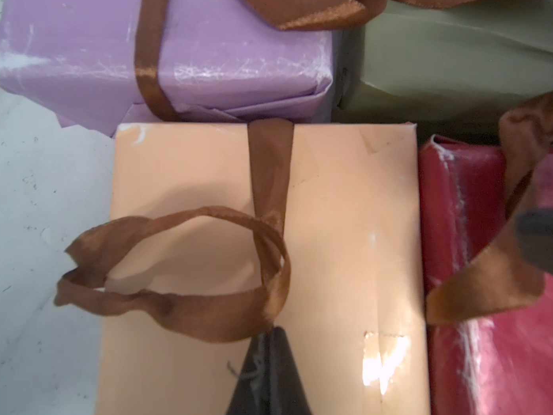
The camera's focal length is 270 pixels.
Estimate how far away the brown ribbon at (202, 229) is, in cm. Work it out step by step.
True span ≈ 7.3 cm
Endpoints: (94, 227), (282, 231)
Apparent span = sqrt((282 - 94)^2 + (231 - 227)^2) = 188 px
Depth = focal length * true span / apparent span = 270 * 7.3 / 188 = 10.5 cm
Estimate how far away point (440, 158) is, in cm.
10.1
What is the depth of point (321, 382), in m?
0.099
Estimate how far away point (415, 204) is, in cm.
10.9
